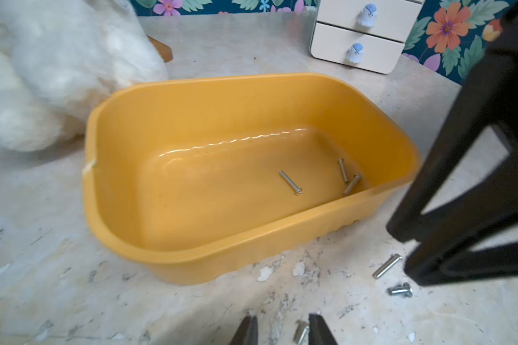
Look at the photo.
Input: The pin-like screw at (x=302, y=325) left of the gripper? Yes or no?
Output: no
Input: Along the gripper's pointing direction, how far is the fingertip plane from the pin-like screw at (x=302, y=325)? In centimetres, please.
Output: About 4.1 centimetres, forward only.
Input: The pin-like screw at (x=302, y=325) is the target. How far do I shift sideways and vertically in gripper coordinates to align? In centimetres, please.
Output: The gripper should go 1.1 centimetres to the right and 5.9 centimetres down.
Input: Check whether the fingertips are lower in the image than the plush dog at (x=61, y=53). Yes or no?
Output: Yes.
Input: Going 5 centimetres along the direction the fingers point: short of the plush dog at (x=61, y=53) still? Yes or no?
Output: yes
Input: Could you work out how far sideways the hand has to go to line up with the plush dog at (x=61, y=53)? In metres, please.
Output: My estimate is 0.138 metres to the left.
